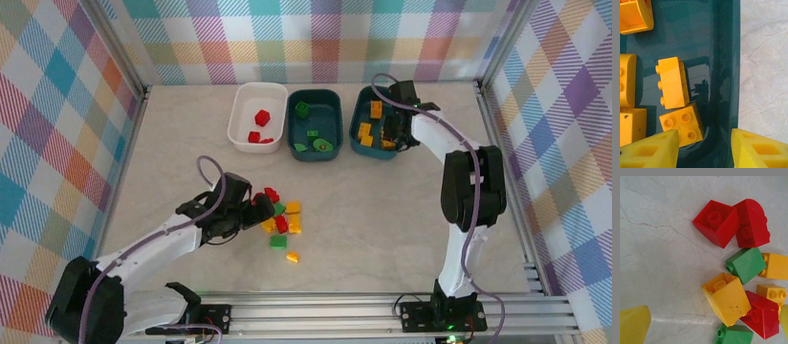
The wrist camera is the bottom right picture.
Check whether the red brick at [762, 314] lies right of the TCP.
yes

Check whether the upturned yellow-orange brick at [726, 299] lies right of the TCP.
yes

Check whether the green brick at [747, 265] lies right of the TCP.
yes

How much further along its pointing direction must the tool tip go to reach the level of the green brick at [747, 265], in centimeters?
roughly 6.6 cm

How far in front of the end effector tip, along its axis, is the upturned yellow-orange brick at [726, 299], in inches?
roughly 1.2 in

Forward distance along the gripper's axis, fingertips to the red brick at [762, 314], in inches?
roughly 0.9 in

